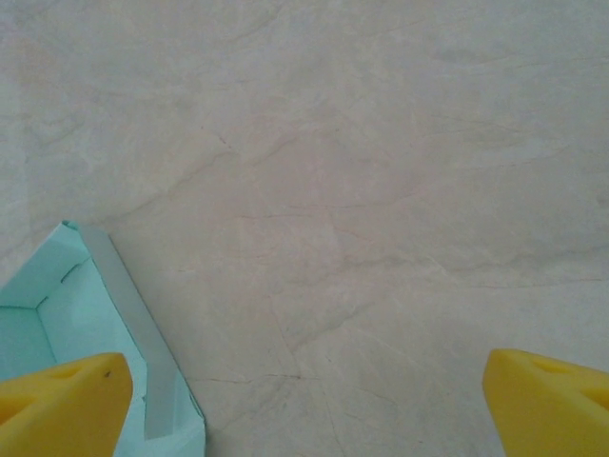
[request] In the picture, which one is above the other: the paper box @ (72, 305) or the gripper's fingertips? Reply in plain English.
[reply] In the picture, the paper box @ (72, 305) is above the gripper's fingertips.
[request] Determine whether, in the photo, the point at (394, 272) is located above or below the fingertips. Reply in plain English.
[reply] In the photo, the point at (394, 272) is above the fingertips.
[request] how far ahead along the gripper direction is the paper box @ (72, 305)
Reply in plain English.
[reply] Moving straight along its axis, the tool tip reaches the level of the paper box @ (72, 305) after 199 millimeters.
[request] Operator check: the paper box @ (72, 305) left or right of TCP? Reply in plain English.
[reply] In the photo, the paper box @ (72, 305) is found to the left of the gripper.
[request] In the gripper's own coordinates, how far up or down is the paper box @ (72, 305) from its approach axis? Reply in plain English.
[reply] The up/down offset of the paper box @ (72, 305) from the tool axis, in gripper coordinates, is 135 millimeters down.
